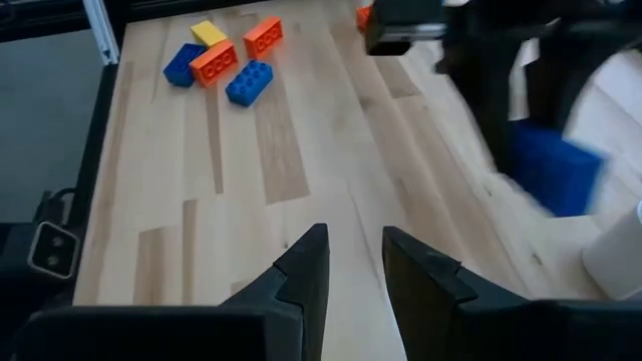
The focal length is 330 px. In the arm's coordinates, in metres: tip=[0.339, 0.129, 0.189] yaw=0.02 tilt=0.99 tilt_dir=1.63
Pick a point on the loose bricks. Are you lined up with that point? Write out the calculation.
Loose bricks: at (225, 55)
Going straight down, the gripper lands at: (355, 344)
Offset right in the image ≈ -0.160 m
Offset up in the image ≈ 0.354 m
Image right, in the arm's axes = (cos(yaw), sin(yaw)) = (cos(0.02), sin(0.02)) = (1.000, 0.020)
Image up, in the arm's axes = (-sin(yaw), cos(yaw)) = (-0.020, 1.000)
Move = offset right × image right + offset up × image up = -0.160 × (1.000, 0.020) + 0.354 × (-0.020, 1.000) = (-0.167, 0.351) m
New position = tip + move = (0.339, 0.129) + (-0.167, 0.351) = (0.172, 0.480) m
Distance to move = √((-0.167)² + 0.351²) = 0.389 m
Lined up (within 0.02 m)? 0.389 ≥ 0.02, so no
